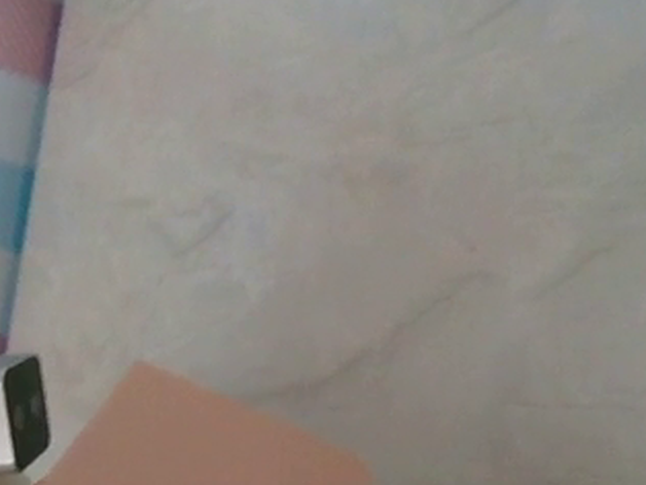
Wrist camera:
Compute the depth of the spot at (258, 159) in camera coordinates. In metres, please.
0.51 m
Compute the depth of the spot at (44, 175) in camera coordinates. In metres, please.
0.75 m
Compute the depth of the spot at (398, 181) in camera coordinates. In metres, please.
0.42 m
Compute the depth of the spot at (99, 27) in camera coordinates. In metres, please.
0.71 m
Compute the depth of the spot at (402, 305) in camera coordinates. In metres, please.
0.40 m
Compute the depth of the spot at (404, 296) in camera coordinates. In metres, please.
0.40 m
